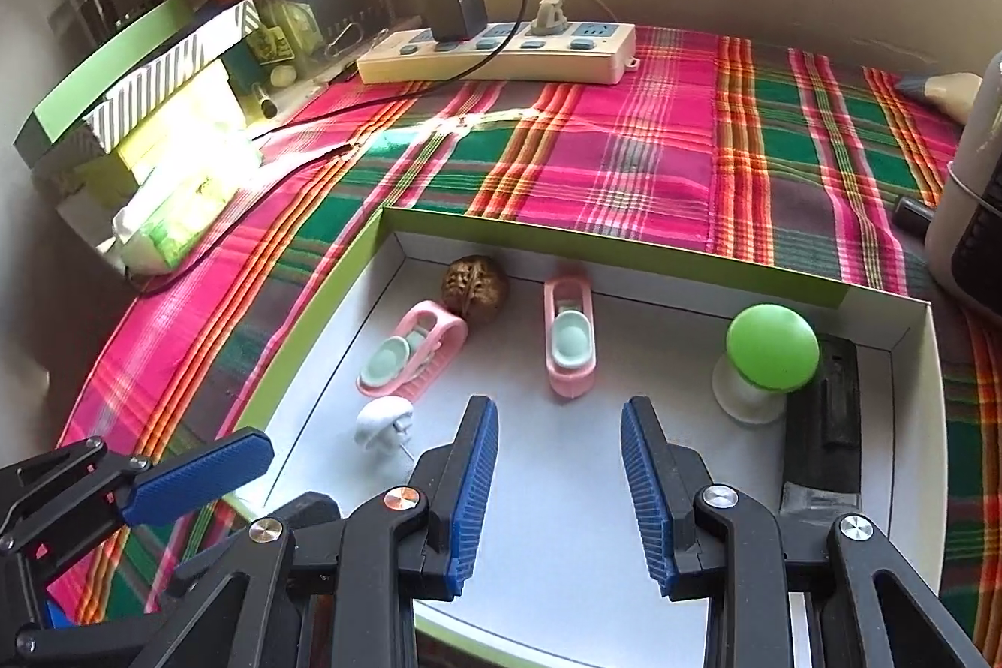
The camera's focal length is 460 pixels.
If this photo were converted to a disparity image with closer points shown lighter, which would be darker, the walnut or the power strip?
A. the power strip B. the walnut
A.
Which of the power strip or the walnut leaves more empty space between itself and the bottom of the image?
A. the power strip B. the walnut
A.
